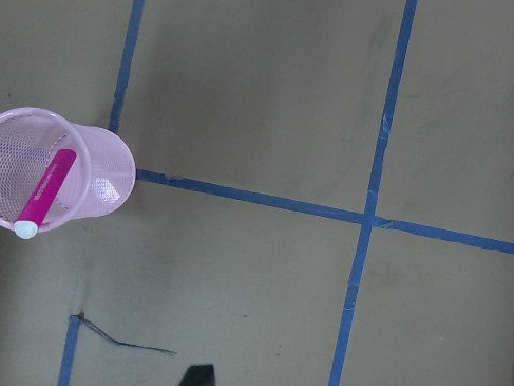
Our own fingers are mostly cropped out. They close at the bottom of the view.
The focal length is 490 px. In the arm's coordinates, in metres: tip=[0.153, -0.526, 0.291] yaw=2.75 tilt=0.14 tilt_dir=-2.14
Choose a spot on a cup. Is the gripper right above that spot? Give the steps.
Cup: pixel (91, 169)
Going straight down, the gripper lands at: (333, 270)
Error right in the picture ~ -0.175 m
Error up in the picture ~ 0.089 m
Picture right, in the arm's axes = (cos(yaw), sin(yaw)) = (cos(2.75), sin(2.75)) = (-0.924, 0.382)
Picture up, in the arm's axes = (-sin(yaw), cos(yaw)) = (-0.382, -0.924)
Move = error right * picture right + error up * picture up = -0.175 * (-0.924, 0.382) + 0.089 * (-0.382, -0.924) = (0.128, -0.149) m
Target = tip + move = (0.153, -0.526) + (0.128, -0.149) = (0.281, -0.675) m
Length of the move = sqrt(0.128**2 + (-0.149)**2) = 0.196 m
Lined up (within 0.02 m)? 0.196 >= 0.02, so no
